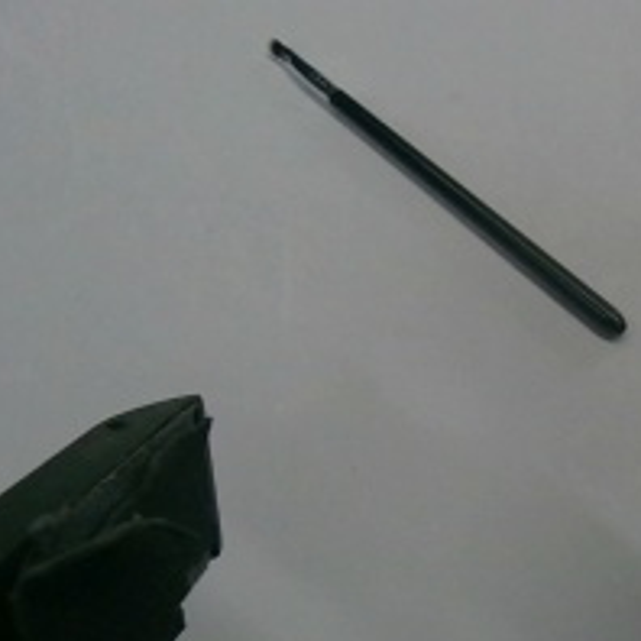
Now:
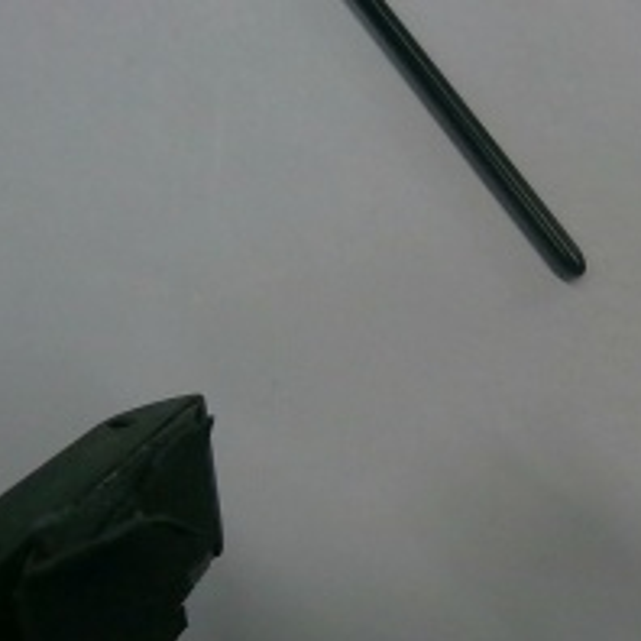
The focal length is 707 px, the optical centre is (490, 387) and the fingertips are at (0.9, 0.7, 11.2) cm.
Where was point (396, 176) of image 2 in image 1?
[444, 280]
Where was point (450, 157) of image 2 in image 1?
[489, 257]
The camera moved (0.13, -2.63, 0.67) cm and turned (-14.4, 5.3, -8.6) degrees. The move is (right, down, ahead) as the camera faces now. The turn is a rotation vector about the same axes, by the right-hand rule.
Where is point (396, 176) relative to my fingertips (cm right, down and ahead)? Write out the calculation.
Same point in image 1: (444, 280)
Lens distortion: small
Without the rotation = (444, 280) rotated by (14.4, -5.3, 8.6) degrees = (404, 74)
Parallax in y = 74 - 176 = -102 px
Pixels from centre = 74 - 387 = -313 px
Depth = (focal length · move down - pixels from centre · move ahead) / parallax = (707 · (-2.63) - (-313) · 0.67) / (-102) = (-1859.41 - (-209.71)) / (-102) = -1649.7 / (-102) = 16.2 cm
Right of the camera = (x - centre x) · depth / focal length = (396 - 490) · 16.2 / 707 = -2.2 cm
Down from the camera = (y - centre y) · depth / focal length = (176 - 387) · 16.2 / 707 = -4.8 cm
Offset = (right, down, depth) - fingertips = (-2.2, -4.8, 16.2) - (0.9, 0.7, 11.2) = (-3.1, -5.5, 5.0) cm
Between the fingers? no
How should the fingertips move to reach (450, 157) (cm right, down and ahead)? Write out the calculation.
Same point in image 1: (489, 257)
Lens distortion: small
Without the rotation = (489, 257) rotated by (14.4, -5.3, 8.6) degrees = (456, 56)
Parallax in y = 56 - 157 = -101 px
Pixels from centre = 56 - 387 = -331 px
Depth = (focal length · move down - pixels from centre · move ahead) / parallax = (707 · (-2.63) - (-331) · 0.67) / (-101) = (-1859.41 - (-221.77)) / (-101) = -1637.64 / (-101) = 16.2 cm
Right of the camera = (x - centre x) · depth / focal length = (450 - 490) · 16.2 / 707 = -0.9 cm
Down from the camera = (y - centre y) · depth / focal length = (157 - 387) · 16.2 / 707 = -5.3 cm
Offset = (right, down, depth) - fingertips = (-0.9, -5.3, 16.2) - (0.9, 0.7, 11.2) = (-1.8, -6.0, 5.0) cm
Between the fingers? no
